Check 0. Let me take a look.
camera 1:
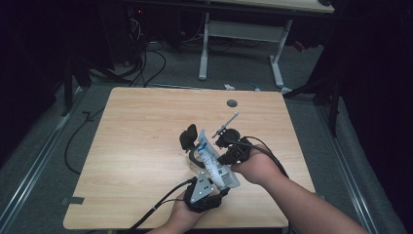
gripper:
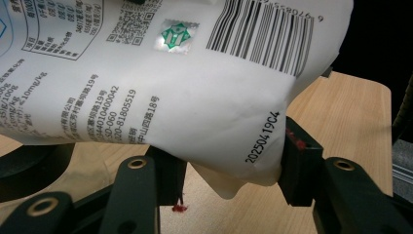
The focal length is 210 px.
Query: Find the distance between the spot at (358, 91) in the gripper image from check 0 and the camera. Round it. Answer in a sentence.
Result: Along the camera's viewing axis, the spot at (358, 91) in the gripper image from check 0 is 30 cm out.
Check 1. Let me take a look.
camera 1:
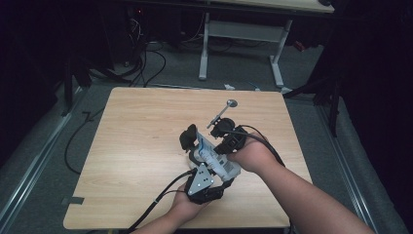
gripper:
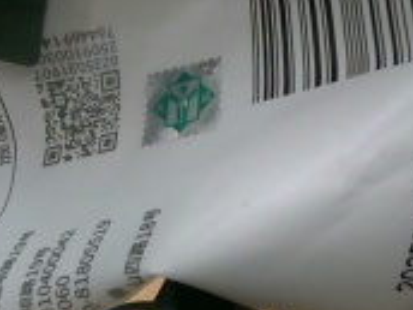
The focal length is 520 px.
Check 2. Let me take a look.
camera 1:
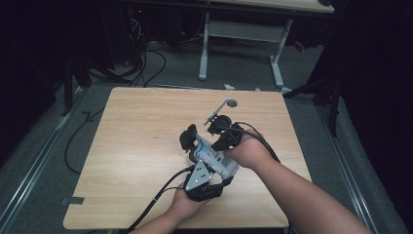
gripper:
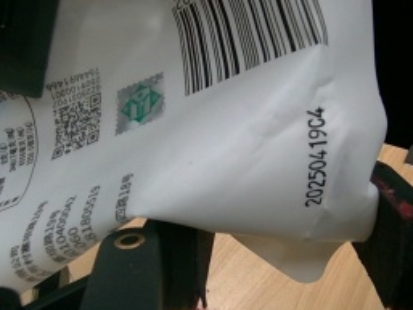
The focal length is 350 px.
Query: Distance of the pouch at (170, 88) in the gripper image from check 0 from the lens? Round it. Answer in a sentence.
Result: From the lens, the pouch at (170, 88) in the gripper image from check 0 is about 6 cm away.
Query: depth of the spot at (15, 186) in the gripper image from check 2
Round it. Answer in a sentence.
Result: The distance between the lens and the spot at (15, 186) in the gripper image from check 2 is 8 cm.
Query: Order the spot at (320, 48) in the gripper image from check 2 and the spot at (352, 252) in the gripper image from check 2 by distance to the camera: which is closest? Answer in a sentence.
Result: In the depth comparison of the spot at (320, 48) in the gripper image from check 2 and the spot at (352, 252) in the gripper image from check 2, the closer one is the spot at (320, 48) in the gripper image from check 2.
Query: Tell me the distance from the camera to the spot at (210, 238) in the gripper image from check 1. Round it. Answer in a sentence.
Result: The spot at (210, 238) in the gripper image from check 1 appears at a camera distance of 7 cm.
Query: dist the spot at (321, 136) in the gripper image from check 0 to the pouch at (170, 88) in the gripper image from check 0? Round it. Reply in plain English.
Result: Straight-line distance, the spot at (321, 136) in the gripper image from check 0 to the pouch at (170, 88) in the gripper image from check 0: 21 cm.
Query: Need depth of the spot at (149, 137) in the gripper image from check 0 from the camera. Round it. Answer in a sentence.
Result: The depth at the spot at (149, 137) in the gripper image from check 0 is 7 cm.
